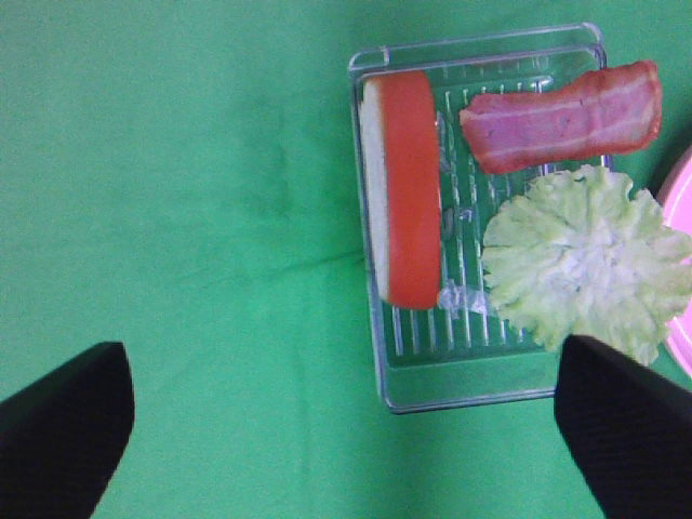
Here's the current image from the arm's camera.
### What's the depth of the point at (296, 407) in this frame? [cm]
34.2 cm

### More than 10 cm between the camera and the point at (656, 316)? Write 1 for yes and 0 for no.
1

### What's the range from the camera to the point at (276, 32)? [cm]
32.9 cm

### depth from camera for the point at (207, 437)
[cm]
34.3 cm

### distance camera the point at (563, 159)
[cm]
31.9 cm

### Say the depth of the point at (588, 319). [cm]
30.5 cm

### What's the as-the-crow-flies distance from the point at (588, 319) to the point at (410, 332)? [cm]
10.4 cm

